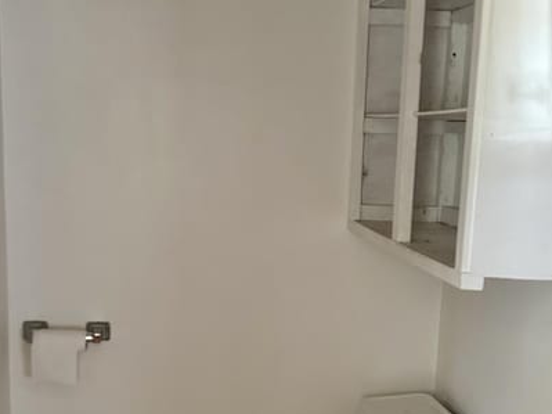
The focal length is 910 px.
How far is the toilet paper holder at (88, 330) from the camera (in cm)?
230.7
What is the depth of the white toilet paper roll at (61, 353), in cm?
223.8
